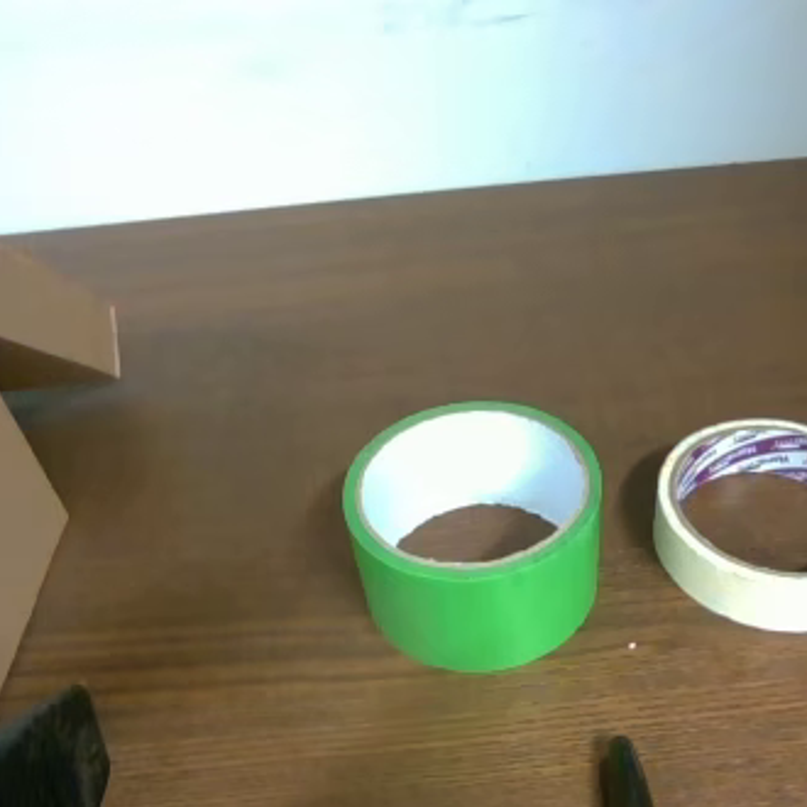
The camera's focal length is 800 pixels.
Question: Suppose the pale tape roll located at (776, 600) stays put and the green tape roll located at (478, 615) is blown away from it. Would the green tape roll located at (478, 615) drift to the right in the photo?
Answer: no

Question: Listing them left to right as the camera sees them, which should I name first, the green tape roll located at (478, 615) or the pale tape roll located at (776, 600)?
Answer: the green tape roll

